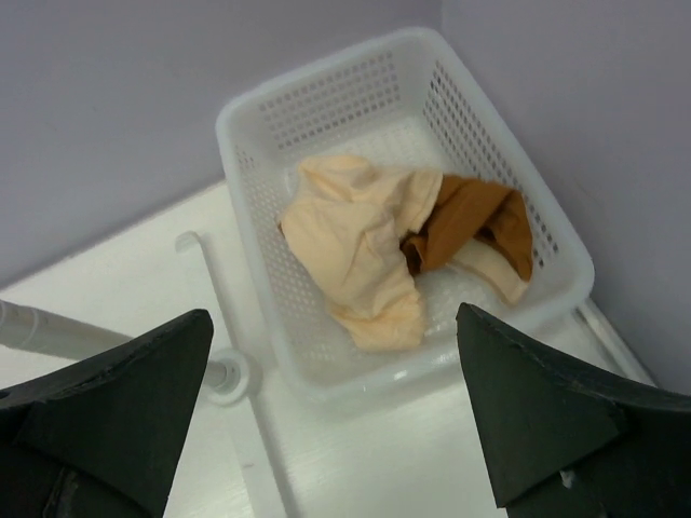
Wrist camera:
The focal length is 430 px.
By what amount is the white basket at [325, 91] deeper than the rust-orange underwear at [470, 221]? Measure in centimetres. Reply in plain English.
It's 10.7 cm deeper.
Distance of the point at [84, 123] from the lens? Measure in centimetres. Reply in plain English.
It's roughly 42.5 cm from the lens.
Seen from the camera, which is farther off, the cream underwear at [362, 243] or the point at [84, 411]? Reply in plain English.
I think the cream underwear at [362, 243].
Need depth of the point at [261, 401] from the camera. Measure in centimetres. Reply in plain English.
That's 43.6 cm.
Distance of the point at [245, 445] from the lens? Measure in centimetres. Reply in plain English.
Close to 41.2 cm.
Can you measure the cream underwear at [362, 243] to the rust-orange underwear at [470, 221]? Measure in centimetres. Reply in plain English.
About 9.9 cm.
